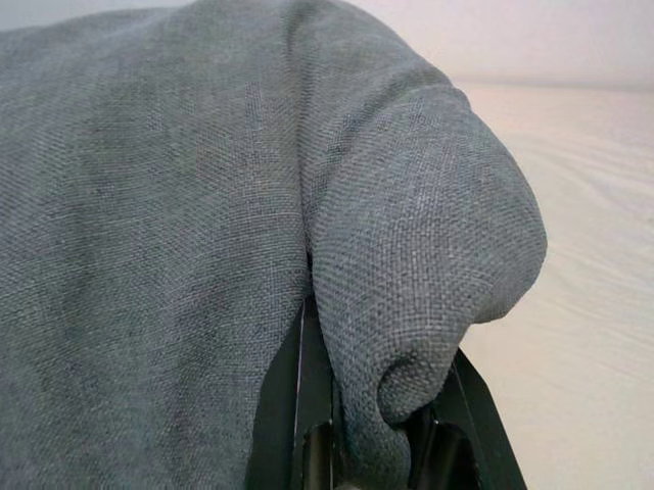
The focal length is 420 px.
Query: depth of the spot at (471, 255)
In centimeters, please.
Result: 6.8
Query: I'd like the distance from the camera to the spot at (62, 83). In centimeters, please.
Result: 11.3
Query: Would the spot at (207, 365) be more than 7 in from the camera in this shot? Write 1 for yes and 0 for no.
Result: 0
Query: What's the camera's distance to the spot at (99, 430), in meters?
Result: 0.088
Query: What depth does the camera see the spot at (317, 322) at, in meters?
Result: 0.081
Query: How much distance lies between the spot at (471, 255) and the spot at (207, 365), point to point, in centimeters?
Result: 6.1
